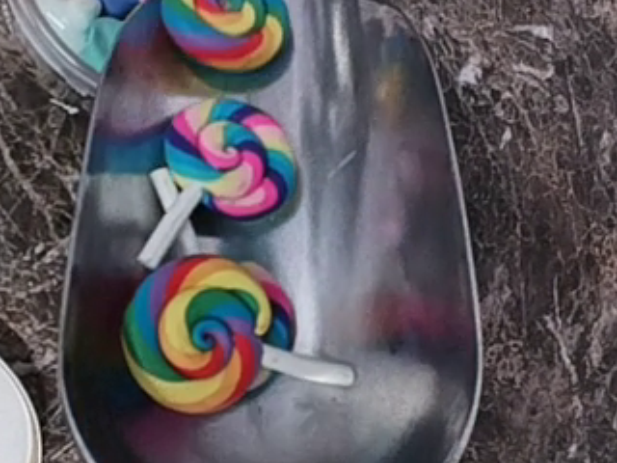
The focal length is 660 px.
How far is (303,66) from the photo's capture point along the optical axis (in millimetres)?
150

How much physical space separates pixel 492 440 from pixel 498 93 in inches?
5.86

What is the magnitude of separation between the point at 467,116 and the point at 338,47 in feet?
0.337

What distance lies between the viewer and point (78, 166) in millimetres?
180

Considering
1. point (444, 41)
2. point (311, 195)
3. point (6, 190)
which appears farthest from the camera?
point (444, 41)

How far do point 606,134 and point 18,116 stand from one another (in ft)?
0.800

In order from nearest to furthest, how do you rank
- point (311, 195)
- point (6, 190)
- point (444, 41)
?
point (311, 195), point (6, 190), point (444, 41)

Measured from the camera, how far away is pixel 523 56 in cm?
25.0

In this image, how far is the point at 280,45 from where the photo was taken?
0.149 meters

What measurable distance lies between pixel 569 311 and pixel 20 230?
234 millimetres

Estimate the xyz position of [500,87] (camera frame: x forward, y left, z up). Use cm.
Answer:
(24.7, -7.5, 5.6)

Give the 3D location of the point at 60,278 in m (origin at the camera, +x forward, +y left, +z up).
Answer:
(0.182, 0.072, -0.013)

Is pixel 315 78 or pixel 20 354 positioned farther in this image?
pixel 20 354

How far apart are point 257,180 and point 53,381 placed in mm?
96

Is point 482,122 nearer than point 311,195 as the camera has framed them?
No

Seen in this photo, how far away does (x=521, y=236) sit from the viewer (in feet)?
0.864

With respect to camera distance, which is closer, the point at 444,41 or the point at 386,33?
the point at 386,33

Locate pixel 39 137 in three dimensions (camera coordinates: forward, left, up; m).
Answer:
(0.173, 0.075, 0.027)

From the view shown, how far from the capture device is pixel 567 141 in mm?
269

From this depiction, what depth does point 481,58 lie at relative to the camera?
0.788ft

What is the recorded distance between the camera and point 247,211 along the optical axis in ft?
0.461

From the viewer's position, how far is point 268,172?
0.143 m

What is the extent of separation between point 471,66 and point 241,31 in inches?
4.82
